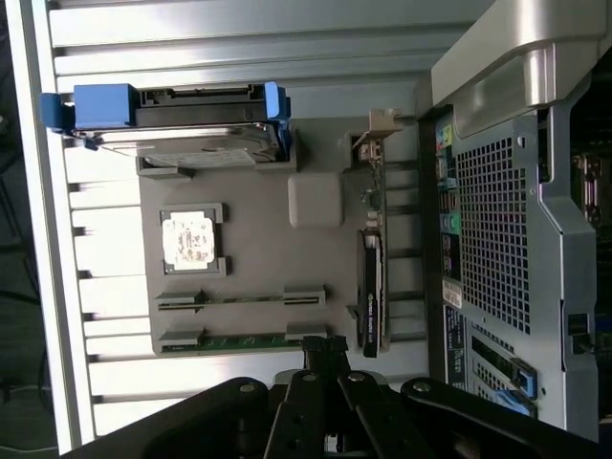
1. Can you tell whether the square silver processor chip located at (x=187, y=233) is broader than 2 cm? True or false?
true
